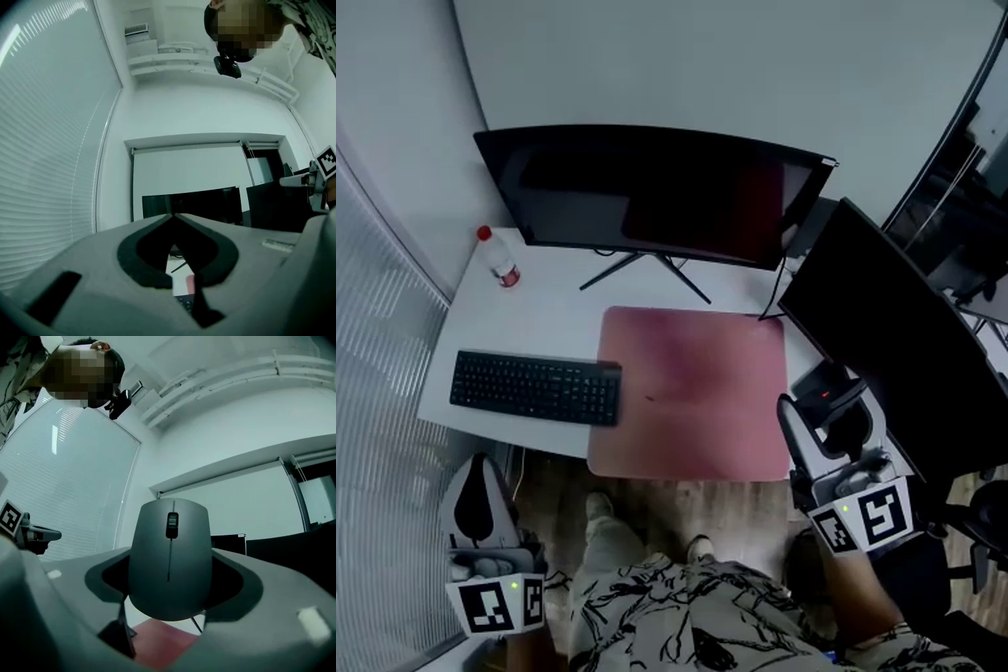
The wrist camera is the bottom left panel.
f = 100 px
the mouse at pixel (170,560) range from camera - 7.5 cm.
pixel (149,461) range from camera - 124.0 cm.
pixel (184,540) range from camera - 8.4 cm.
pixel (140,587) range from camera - 6.7 cm.
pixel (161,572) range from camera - 7.1 cm.
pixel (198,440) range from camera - 89.2 cm.
